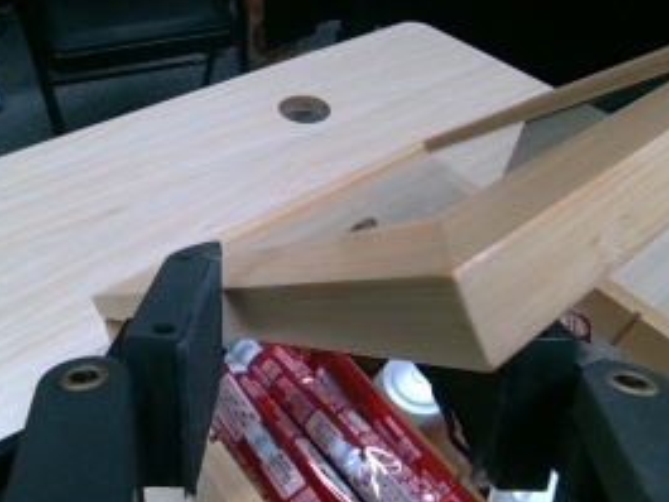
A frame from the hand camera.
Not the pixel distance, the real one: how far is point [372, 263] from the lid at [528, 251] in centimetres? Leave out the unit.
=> 2.2
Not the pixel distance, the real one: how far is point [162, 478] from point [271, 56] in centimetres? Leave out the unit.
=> 180.0
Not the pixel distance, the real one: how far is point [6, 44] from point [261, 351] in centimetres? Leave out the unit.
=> 200.8
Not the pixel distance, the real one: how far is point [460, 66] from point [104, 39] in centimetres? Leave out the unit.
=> 74.0
